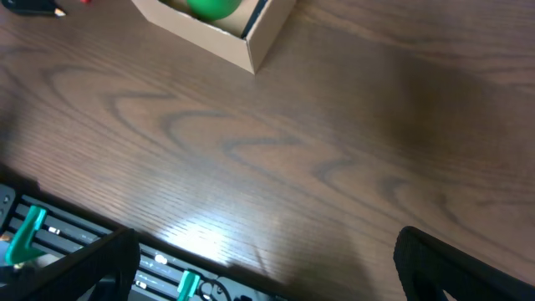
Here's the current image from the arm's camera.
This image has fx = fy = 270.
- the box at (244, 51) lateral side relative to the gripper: Left
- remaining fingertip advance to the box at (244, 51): 0.288 metres
